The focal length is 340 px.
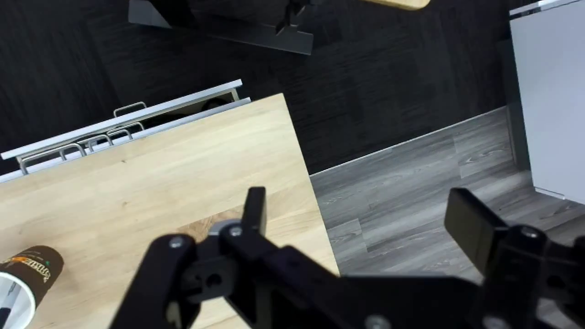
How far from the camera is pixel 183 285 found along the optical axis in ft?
0.315

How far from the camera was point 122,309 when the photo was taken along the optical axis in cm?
8.0

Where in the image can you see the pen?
(5, 315)

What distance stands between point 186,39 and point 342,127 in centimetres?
73.9

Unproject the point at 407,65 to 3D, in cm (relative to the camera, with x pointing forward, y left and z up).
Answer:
(151.1, -51.0, 45.2)

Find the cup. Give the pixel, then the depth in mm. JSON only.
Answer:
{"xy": [43, 269], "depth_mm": 458}

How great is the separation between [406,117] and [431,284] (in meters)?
1.560

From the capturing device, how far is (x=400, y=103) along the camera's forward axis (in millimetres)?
1535

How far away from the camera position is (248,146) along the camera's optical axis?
0.539m

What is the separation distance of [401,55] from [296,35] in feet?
1.621

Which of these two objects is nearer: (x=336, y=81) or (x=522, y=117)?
(x=336, y=81)

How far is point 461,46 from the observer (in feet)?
5.079

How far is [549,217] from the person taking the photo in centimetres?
180.8

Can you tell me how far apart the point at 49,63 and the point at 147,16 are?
413 mm

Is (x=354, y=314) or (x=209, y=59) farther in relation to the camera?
(x=209, y=59)

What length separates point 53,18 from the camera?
47.97 inches

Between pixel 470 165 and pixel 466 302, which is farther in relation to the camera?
pixel 470 165

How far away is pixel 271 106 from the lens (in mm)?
536

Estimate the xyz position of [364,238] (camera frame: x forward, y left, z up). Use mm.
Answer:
(1625, -336, -354)
